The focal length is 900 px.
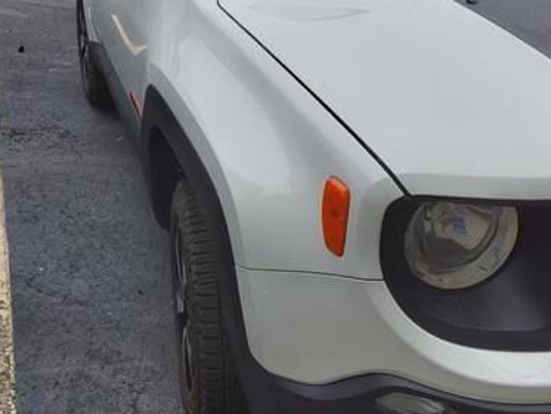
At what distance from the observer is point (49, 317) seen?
335 cm

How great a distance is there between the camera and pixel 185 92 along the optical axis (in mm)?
2563

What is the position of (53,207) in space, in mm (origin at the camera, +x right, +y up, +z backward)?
(-1046, -5, -4188)

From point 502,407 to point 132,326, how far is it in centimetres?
173

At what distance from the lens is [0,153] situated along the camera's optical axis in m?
4.72

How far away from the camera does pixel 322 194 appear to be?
6.45 feet

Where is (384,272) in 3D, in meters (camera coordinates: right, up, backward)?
(0.23, -0.14, -1.93)

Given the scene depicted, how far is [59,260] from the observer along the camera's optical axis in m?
3.75

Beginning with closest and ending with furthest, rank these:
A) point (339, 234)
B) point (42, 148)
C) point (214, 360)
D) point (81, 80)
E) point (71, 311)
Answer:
1. point (339, 234)
2. point (214, 360)
3. point (71, 311)
4. point (42, 148)
5. point (81, 80)

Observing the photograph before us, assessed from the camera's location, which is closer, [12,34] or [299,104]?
[299,104]

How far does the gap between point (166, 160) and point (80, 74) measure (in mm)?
3140

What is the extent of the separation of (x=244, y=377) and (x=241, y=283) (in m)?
0.26

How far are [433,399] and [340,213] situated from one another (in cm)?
44

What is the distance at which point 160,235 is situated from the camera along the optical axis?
4013 mm

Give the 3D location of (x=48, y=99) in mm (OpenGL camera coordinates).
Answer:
(-1419, 667, -5498)

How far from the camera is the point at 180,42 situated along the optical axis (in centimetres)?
275

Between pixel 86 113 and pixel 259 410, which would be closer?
pixel 259 410

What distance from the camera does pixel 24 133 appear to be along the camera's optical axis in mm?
4990

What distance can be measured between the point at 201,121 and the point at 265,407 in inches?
29.8

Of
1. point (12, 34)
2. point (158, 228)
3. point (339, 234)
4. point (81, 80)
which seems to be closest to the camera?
point (339, 234)

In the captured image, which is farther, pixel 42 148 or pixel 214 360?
pixel 42 148

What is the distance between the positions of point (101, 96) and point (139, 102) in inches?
82.8

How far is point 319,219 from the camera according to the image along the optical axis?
1.97 m
